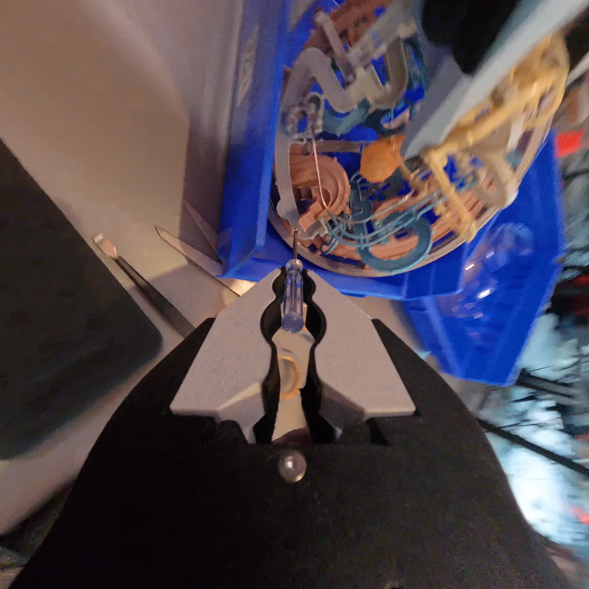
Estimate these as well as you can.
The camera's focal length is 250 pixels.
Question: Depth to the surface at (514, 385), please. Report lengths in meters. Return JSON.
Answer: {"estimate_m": 2.741}

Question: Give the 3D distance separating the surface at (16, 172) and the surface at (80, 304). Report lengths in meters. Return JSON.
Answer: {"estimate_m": 0.077}

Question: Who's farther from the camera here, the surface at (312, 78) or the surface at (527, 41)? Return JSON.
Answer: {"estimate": "surface at (312, 78)"}

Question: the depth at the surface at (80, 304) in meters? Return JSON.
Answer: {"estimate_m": 0.151}

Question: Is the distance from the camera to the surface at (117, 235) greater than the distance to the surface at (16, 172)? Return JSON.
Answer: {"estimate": true}

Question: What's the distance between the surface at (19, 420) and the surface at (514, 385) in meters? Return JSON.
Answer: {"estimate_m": 3.793}

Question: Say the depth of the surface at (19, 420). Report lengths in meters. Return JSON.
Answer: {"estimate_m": 0.136}

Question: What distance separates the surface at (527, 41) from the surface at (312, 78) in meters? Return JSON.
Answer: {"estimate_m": 0.107}

